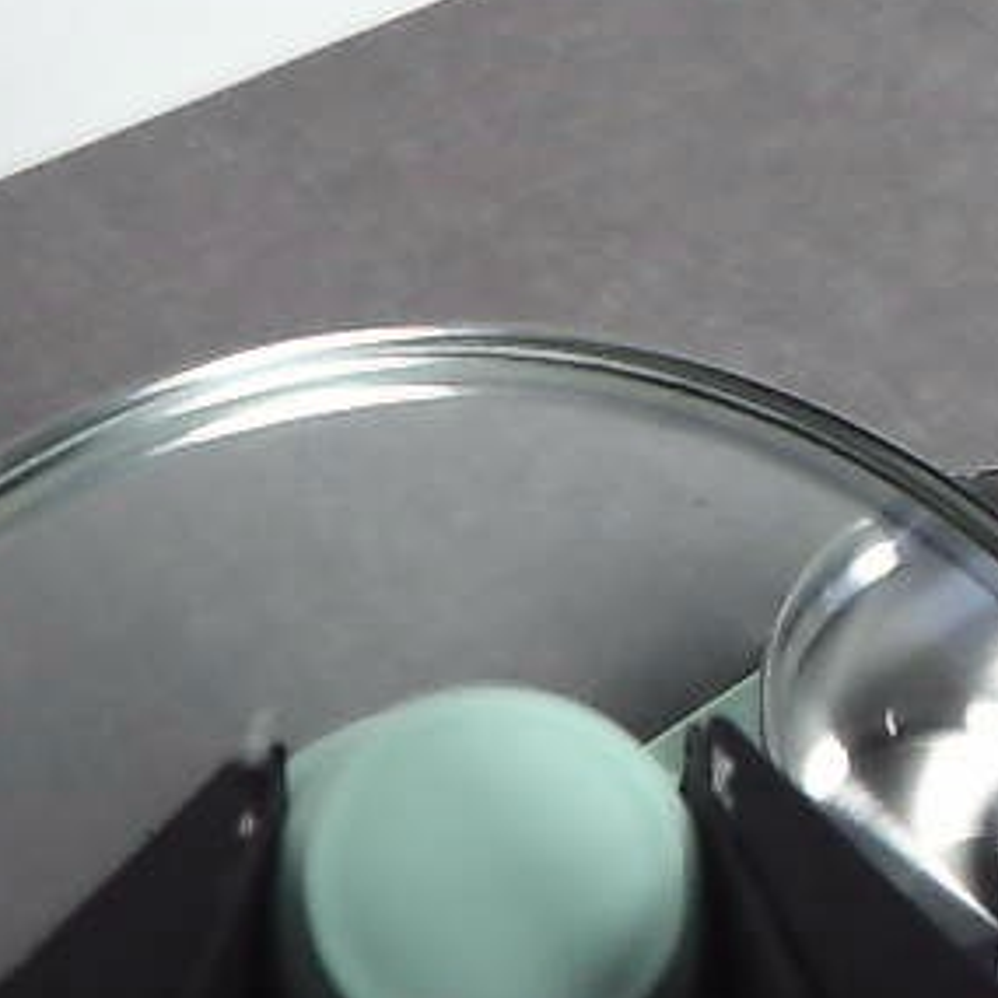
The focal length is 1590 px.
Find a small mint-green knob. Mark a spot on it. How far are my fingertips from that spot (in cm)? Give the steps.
Where the fingertips would meet: at (501, 782), depth: about 12.3 cm
Small mint-green knob: at (488, 852), depth: about 10.6 cm
Ahead = object depth - fingertip depth = 10.6 - 12.3 = -1.7 cm
Right of the fingertips: about -0.1 cm
Down from the fingertips: about 0.0 cm
Straight-line distance = sqrt(ahead^2 + right^2 + down^2) = sqrt((-1.7)^2 + (-0.1)^2 + 0.0^2) = 1.7 cm
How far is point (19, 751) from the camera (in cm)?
15.5
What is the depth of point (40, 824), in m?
0.153
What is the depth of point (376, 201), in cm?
66.1
